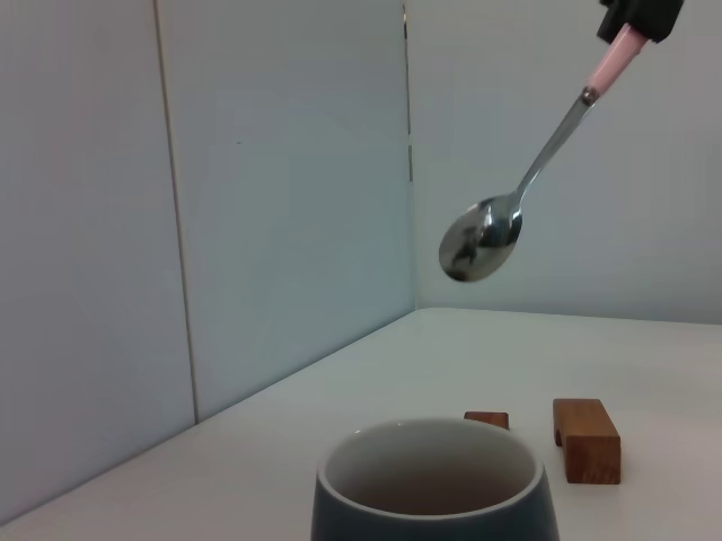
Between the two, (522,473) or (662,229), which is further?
(662,229)

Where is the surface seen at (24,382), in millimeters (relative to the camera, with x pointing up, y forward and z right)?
(-61, 385, -183)

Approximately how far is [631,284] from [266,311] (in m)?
0.402

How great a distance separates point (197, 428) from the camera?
1.644 ft

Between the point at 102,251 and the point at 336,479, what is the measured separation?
0.246 meters

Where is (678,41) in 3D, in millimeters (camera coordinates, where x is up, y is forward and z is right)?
(225, 671, 314)

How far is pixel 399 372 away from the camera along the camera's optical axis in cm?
60.3

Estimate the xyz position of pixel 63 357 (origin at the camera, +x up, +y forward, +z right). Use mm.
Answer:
(-50, 406, -170)

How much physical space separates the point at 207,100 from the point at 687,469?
39.4 centimetres

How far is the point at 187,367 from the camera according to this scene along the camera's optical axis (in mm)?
496

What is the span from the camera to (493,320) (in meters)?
0.758

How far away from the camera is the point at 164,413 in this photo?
0.479 metres

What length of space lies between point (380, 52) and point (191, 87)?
298mm

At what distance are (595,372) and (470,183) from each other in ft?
0.954

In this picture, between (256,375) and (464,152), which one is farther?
(464,152)

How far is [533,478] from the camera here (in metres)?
0.235

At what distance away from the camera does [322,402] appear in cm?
54.2

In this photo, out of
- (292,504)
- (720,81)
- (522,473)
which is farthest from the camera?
(720,81)

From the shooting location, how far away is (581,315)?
76.4 centimetres

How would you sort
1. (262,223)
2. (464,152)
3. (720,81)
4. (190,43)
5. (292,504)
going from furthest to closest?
(464,152), (720,81), (262,223), (190,43), (292,504)

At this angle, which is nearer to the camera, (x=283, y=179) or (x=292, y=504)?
(x=292, y=504)

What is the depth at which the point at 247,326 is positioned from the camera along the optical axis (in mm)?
552

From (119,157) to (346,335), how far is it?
0.325 metres
